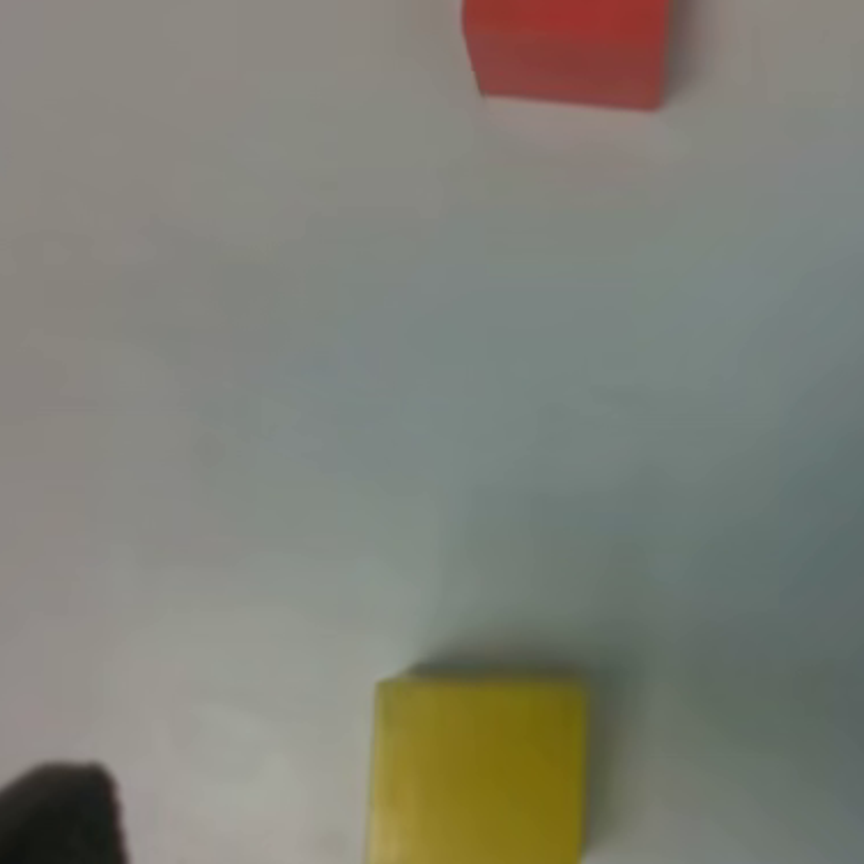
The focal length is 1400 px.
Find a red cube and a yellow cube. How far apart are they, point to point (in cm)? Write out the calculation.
Red cube: pixel (573, 12), depth ≈ 27.6 cm
Yellow cube: pixel (476, 791), depth ≈ 26.6 cm
Gap across the image ≈ 15.2 cm
Depth gap = 27.6 - 26.6 = 1.0 cm
Straight-line distance = √(gap across the image² + depth gap²) = √(15.2² + 1.0²) = 15.2 cm
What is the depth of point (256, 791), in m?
0.300
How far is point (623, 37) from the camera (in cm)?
27.6
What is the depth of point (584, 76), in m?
0.298
